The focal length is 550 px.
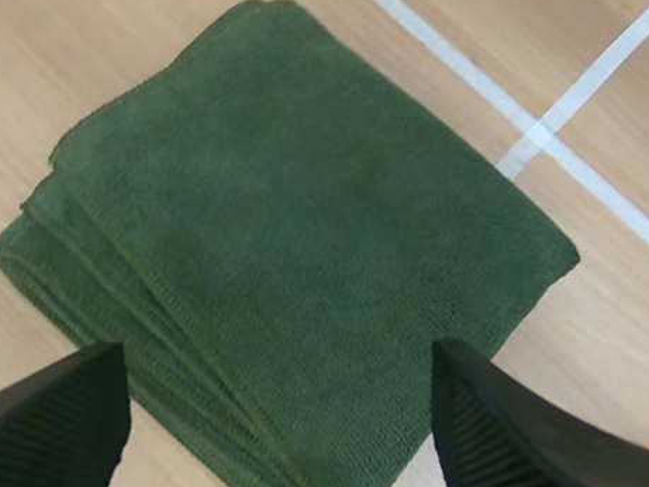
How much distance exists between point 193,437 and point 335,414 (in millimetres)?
60

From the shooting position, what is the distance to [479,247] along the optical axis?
0.769ft

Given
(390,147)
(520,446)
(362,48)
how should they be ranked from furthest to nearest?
(362,48), (390,147), (520,446)

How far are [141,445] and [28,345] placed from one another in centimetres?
6.6

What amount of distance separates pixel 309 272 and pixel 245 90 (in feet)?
0.29

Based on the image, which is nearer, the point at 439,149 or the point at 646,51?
the point at 439,149

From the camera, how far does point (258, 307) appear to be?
0.23m

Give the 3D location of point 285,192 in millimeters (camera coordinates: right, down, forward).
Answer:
(-17, -23, 239)

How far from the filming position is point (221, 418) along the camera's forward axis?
220mm

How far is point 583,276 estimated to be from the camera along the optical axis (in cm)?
27.6

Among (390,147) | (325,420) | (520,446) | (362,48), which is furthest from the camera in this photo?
(362,48)

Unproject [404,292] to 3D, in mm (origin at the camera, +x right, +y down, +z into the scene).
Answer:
(34, 20, 231)

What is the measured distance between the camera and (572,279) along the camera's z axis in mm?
275

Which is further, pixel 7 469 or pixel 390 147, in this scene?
pixel 390 147

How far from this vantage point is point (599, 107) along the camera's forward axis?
30.3cm

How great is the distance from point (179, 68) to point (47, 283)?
0.365ft

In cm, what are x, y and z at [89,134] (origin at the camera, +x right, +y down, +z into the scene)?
(-10.1, -4.7, 23.5)

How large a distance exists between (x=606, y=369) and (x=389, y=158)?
14.9cm

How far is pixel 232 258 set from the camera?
23.1cm

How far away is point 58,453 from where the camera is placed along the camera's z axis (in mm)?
93

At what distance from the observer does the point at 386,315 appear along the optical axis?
0.752ft

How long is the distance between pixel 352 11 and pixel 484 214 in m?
0.14

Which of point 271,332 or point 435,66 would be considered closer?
point 271,332
